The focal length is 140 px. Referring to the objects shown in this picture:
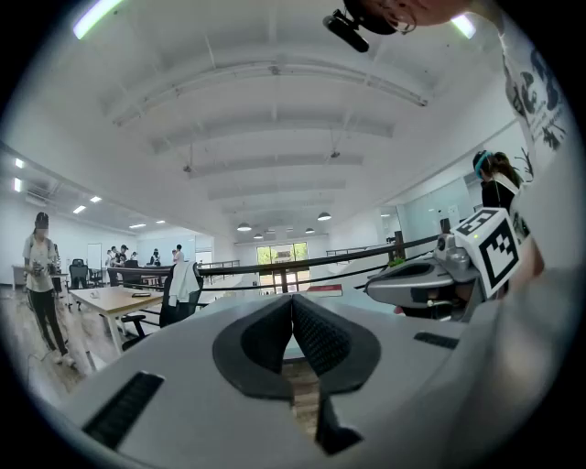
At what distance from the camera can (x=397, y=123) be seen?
238.9 cm

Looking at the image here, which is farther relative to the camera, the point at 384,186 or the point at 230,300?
the point at 384,186

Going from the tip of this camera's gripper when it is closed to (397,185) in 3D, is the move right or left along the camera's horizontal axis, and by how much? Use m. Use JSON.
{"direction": "right", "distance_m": 2.855}

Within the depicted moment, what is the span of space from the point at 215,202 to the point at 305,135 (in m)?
4.305

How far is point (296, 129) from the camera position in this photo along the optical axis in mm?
2577

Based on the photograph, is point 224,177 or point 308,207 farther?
point 308,207

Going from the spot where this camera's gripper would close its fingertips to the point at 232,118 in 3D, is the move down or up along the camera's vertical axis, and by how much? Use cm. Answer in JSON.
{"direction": "up", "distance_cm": 231.5}

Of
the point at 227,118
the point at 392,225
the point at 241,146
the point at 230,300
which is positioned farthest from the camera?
the point at 392,225

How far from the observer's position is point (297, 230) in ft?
20.407

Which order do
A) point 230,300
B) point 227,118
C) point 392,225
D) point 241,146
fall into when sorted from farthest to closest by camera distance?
point 392,225 → point 241,146 → point 227,118 → point 230,300

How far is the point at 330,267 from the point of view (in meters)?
5.015

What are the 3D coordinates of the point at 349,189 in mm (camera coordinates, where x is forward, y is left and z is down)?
(5271, -2372, -1738)

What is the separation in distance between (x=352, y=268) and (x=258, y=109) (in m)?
4.006

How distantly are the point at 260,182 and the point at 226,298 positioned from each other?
4.350m

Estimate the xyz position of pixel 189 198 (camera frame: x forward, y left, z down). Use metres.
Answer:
(3.773, 3.284, -1.067)

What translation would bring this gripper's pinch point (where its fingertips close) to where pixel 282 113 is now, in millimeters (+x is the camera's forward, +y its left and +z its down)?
(2168, 188, -2451)

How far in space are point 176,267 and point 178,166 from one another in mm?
3300

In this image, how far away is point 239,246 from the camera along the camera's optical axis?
19.722 feet

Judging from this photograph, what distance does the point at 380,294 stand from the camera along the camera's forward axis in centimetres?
14.1

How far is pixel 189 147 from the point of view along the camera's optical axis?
8.282ft

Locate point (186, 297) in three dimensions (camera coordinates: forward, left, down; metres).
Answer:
(1.016, 0.966, 0.607)

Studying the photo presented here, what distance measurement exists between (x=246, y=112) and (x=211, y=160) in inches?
73.76

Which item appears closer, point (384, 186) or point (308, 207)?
point (384, 186)

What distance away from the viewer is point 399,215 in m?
4.425

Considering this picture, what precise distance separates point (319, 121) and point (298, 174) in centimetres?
211.2

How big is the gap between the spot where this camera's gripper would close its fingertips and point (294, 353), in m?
0.516

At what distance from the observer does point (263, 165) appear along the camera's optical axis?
3.836 meters
